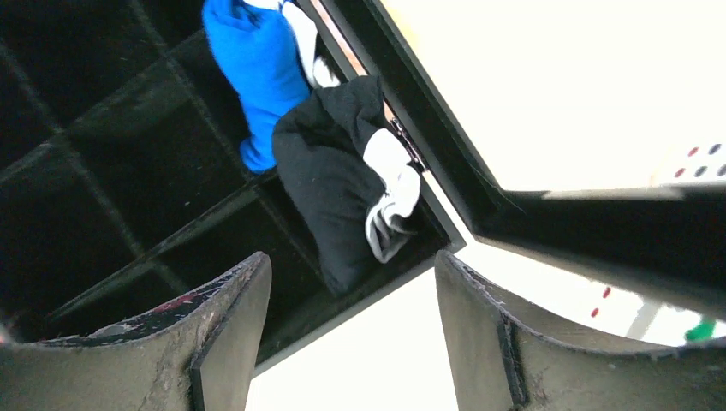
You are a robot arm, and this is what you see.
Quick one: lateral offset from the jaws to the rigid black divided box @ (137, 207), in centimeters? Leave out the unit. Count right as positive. -13.3
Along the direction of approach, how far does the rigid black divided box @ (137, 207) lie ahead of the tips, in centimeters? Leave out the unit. 6.4
